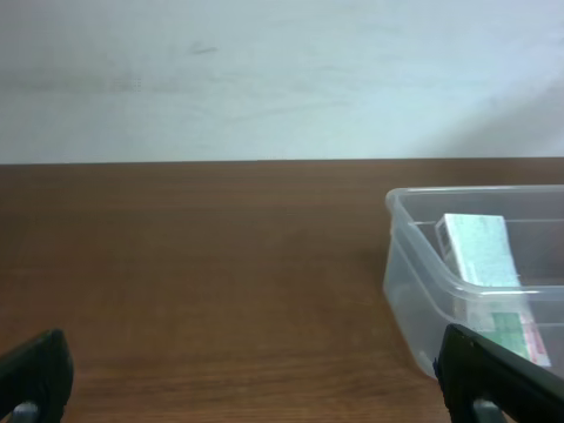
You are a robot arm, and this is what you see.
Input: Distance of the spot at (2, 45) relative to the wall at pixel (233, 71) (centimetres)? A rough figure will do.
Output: 33 centimetres.
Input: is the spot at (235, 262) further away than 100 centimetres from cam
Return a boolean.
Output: False
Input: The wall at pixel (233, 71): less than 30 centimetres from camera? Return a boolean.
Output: False
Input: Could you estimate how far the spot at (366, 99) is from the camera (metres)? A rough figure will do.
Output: 0.61 metres.
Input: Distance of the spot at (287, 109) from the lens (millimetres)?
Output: 604 millimetres.
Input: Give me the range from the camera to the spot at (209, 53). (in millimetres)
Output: 552 millimetres.
